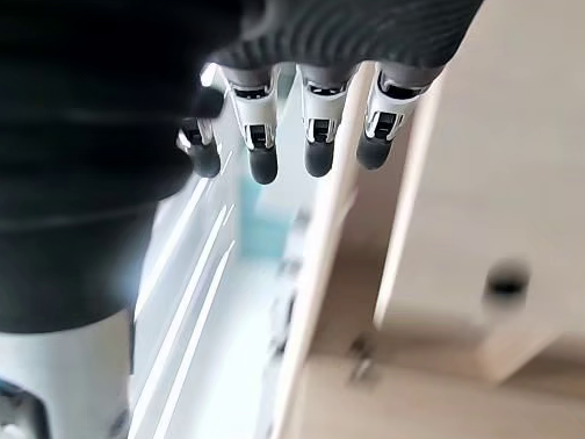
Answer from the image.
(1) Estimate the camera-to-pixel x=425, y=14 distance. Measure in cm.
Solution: 7.4 cm.
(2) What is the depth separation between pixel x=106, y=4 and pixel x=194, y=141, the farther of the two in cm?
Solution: 12.9 cm.
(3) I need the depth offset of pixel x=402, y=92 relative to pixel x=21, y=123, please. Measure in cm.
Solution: 8.7 cm.
